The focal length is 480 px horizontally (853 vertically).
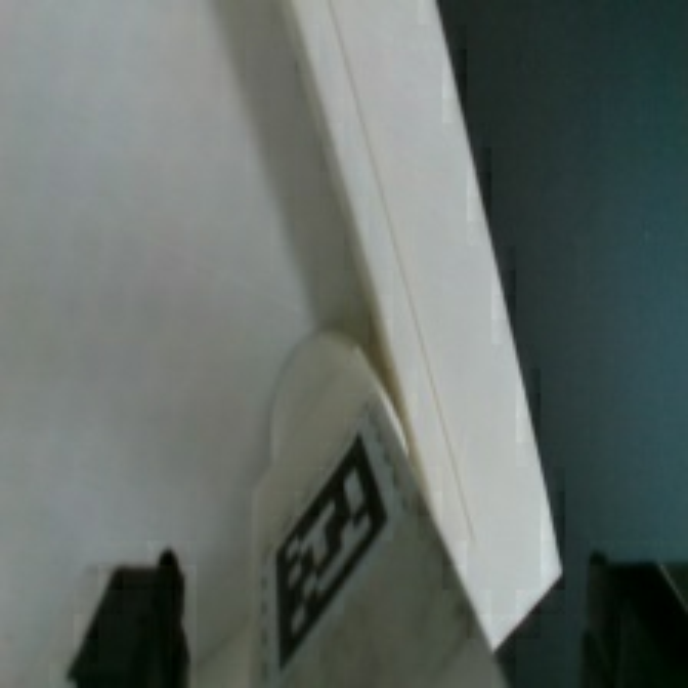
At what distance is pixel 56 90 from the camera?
0.384 feet

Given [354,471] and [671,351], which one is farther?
[671,351]

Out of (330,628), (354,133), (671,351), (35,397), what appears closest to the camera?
(330,628)

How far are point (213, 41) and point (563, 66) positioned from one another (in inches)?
3.89

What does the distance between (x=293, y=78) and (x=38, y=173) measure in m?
0.064

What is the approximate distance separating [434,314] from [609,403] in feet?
0.272

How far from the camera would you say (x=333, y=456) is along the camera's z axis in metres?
0.089

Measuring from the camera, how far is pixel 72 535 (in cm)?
13.4

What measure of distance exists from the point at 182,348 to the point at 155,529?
3.1cm

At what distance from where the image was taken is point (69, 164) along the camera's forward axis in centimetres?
12.0

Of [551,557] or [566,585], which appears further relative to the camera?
[566,585]

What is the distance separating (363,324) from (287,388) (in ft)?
0.081

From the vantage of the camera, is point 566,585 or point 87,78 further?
point 566,585

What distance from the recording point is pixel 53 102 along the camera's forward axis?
0.117 m

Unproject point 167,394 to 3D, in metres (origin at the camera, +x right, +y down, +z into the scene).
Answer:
(-0.050, 0.009, 0.133)

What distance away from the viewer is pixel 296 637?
74 mm

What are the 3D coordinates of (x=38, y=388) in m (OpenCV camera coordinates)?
(-0.081, 0.007, 0.127)

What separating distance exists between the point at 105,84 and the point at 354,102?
0.062m

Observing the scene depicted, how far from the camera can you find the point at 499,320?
0.119m

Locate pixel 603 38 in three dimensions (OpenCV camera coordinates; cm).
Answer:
(7.5, -5.0, 14.3)

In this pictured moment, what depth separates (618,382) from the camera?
0.531 feet

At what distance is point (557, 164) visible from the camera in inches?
5.77

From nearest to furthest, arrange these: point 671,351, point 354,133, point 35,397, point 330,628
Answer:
point 330,628
point 354,133
point 35,397
point 671,351
